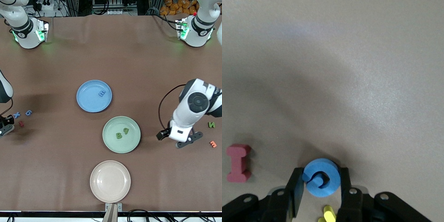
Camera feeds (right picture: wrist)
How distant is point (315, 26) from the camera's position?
136mm

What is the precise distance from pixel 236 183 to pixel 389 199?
0.128 meters

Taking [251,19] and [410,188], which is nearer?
[251,19]

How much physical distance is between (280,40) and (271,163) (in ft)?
0.331

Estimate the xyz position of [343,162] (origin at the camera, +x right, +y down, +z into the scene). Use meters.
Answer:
(0.009, 0.044, 0.153)

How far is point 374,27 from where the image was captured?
0.137m

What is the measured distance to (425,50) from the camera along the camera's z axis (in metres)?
0.141

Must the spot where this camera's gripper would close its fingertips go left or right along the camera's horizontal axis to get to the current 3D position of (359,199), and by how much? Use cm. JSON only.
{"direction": "right", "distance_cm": 2.7}

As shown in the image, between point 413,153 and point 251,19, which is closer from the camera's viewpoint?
point 251,19

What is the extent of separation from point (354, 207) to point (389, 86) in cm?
9.4

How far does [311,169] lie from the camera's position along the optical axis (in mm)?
143

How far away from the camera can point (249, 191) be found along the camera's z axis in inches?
6.11

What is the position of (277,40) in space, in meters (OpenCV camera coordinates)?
(-0.043, -0.054, 0.136)

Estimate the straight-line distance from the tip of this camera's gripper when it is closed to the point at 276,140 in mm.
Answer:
53

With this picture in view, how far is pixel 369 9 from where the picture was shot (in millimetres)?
135

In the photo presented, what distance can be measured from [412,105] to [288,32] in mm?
114

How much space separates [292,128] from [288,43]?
6.7 centimetres

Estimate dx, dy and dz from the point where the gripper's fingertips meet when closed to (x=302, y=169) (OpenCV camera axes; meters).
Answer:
(-0.016, -0.010, -0.011)

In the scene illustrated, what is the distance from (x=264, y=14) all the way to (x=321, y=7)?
0.142ft

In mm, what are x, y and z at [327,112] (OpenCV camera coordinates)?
(-5, 1, 146)

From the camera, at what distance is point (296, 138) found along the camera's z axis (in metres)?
0.149

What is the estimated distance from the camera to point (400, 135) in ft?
0.496

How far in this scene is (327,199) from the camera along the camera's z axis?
0.159 metres

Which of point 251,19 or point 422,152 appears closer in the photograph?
point 251,19
